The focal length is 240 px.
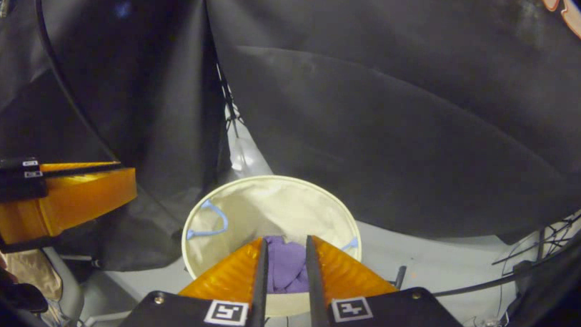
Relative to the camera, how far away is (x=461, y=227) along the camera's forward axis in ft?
1.902

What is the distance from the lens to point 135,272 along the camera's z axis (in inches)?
28.54

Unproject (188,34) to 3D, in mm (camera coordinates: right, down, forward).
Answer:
(-279, -396, 483)

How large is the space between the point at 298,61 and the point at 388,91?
22.7cm

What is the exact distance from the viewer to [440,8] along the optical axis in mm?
253

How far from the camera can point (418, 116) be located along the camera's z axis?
44.9 cm

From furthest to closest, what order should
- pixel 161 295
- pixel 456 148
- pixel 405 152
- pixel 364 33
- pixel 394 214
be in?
pixel 394 214, pixel 405 152, pixel 456 148, pixel 364 33, pixel 161 295

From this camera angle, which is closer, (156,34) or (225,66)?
(156,34)

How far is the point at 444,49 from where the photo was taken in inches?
12.45

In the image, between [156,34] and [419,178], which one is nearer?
[156,34]

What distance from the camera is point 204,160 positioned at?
0.741 metres

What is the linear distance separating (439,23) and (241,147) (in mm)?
706

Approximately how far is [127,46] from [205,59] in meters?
0.240

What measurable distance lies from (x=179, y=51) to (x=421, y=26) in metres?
0.584

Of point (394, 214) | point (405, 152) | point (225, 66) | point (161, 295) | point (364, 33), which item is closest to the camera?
point (161, 295)

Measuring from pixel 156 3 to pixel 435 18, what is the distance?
24.37 inches

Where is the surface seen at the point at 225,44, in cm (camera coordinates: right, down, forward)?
(-18.4, -38.3, 54.6)

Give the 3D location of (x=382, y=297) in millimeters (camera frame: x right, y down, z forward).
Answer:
(36, 59, 68)

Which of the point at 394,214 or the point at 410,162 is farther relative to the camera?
the point at 394,214

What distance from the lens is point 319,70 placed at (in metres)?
0.487

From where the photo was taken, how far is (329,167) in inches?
26.74

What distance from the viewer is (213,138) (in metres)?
0.735

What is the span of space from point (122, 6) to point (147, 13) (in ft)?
0.252
